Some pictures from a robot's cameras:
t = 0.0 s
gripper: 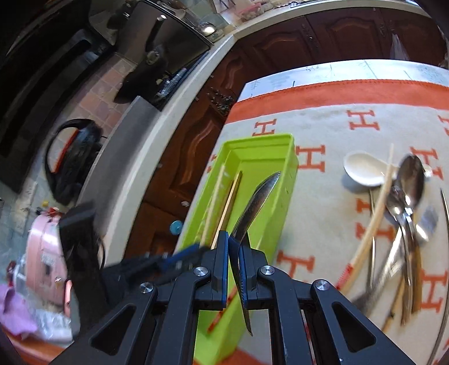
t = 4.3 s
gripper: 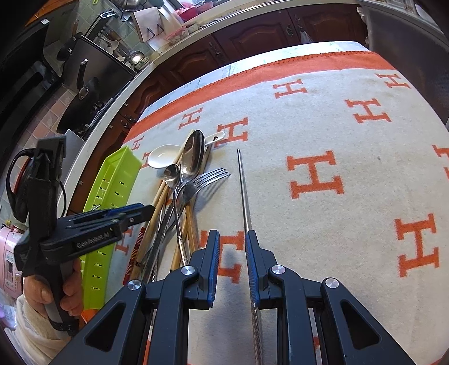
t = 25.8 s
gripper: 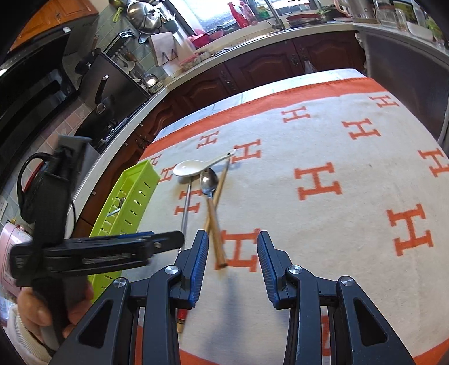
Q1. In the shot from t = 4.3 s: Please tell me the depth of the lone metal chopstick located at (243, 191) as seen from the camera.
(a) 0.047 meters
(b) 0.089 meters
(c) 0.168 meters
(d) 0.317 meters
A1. c

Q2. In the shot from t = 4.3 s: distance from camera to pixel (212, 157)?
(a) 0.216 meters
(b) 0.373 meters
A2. a

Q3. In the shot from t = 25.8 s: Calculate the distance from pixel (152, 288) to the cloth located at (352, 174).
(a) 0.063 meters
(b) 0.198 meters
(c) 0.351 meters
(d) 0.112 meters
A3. b

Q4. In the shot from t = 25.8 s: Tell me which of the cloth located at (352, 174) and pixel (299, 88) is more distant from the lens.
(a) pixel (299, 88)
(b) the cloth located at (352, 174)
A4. a

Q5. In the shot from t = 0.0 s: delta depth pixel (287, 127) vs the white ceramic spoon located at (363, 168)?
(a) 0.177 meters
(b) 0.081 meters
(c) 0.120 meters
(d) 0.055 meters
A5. c

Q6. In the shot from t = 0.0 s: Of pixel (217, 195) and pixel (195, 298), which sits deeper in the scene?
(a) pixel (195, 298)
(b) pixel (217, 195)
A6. b

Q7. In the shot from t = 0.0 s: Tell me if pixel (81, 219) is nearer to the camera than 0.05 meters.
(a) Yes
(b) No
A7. b

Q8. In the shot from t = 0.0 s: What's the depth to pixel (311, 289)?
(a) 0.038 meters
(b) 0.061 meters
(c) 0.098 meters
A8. b

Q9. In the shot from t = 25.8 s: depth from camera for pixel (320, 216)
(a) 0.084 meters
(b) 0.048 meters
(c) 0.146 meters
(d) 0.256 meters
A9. c

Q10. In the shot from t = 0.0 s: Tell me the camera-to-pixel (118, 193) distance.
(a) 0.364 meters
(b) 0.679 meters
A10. a

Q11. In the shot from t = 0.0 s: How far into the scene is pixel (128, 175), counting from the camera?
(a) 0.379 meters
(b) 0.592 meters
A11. a

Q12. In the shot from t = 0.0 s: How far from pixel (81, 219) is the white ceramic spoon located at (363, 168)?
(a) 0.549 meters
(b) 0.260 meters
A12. b

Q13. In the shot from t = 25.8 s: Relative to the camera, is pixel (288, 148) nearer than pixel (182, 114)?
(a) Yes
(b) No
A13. a

